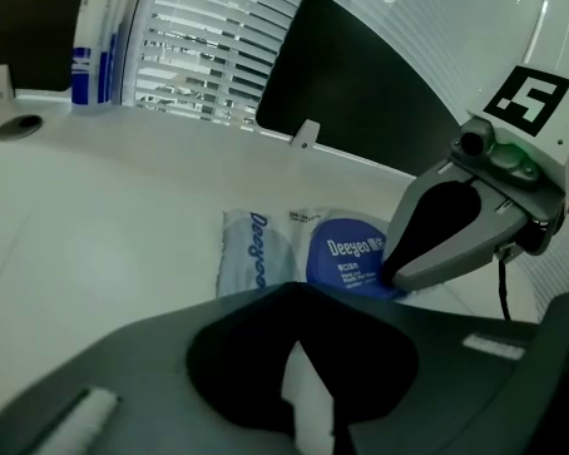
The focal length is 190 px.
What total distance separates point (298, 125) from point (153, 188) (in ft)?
0.826

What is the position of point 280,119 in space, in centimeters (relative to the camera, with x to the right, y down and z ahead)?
(-0.9, -17.6, 27.8)

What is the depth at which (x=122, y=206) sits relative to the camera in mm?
114

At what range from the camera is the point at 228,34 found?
18.2 cm

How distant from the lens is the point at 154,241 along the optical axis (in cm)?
11.1

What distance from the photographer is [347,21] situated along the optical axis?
6.71 inches

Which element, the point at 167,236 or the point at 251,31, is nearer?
the point at 167,236

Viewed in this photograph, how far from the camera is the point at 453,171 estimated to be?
0.369 ft

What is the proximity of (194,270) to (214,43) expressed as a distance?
29.9cm

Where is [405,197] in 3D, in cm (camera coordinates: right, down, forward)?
(10.1, -2.3, 13.9)

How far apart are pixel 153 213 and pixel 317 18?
1.033ft

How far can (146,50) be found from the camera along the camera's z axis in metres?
0.162

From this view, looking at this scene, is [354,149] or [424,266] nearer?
[424,266]

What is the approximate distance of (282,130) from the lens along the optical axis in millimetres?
295

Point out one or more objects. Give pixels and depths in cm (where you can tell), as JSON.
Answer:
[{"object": "dark screen", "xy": [354, 82], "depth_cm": 25.0}, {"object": "lid", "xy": [346, 256]}, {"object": "pack", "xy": [250, 256]}]

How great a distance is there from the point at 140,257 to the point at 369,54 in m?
0.393

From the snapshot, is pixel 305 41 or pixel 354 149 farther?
pixel 354 149

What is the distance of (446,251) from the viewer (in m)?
0.094
